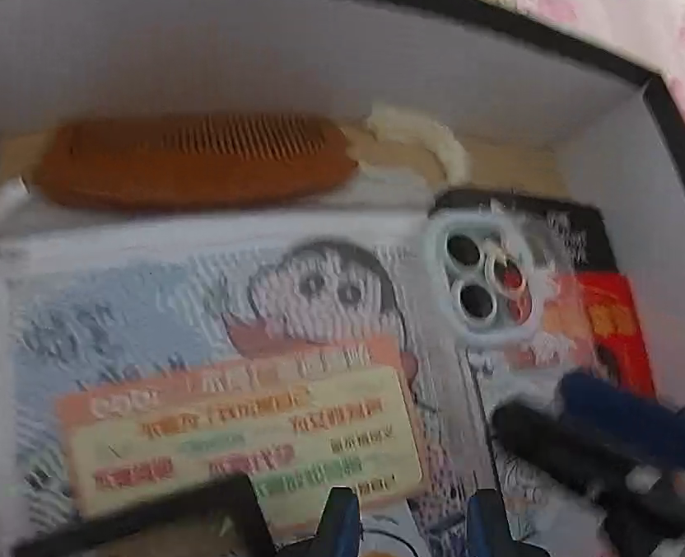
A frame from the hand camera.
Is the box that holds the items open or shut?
It is open.
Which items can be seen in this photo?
The photo shows a comb, a phone case, a cartoon picture, a printed card with coloured text, and some dark objects inside a box.
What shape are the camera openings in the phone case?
The camera openings are round.
what is distance between the cartoon sticker sheet at x=165, y=332 and the brown comb at x=199, y=173
The distance from the cartoon sticker sheet at x=165, y=332 to the brown comb at x=199, y=173 is 0.062m.
